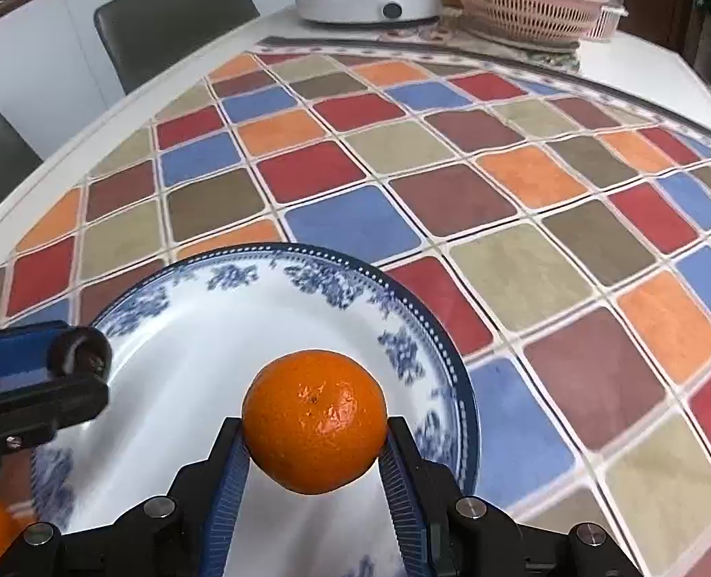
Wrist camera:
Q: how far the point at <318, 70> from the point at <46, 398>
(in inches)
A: 17.8 inches
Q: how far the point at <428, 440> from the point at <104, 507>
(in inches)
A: 5.9 inches
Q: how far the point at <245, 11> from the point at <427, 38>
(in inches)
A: 18.9 inches
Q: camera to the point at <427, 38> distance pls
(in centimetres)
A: 51.6 centimetres
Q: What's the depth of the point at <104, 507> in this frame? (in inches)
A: 5.8 inches
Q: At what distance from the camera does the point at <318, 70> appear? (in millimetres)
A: 441 millimetres
